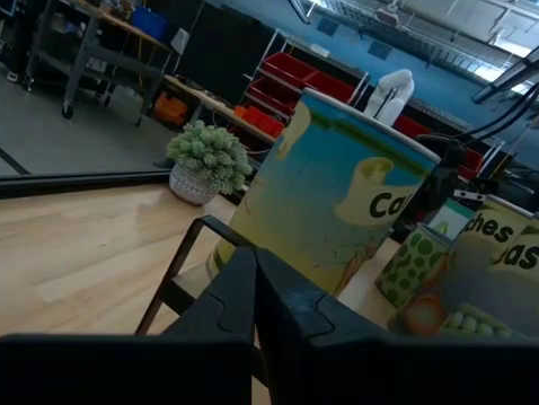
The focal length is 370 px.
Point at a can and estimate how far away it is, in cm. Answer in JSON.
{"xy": [344, 172], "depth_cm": 14.3}
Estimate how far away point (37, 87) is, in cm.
381.6
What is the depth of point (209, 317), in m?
0.065
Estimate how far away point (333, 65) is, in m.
3.873
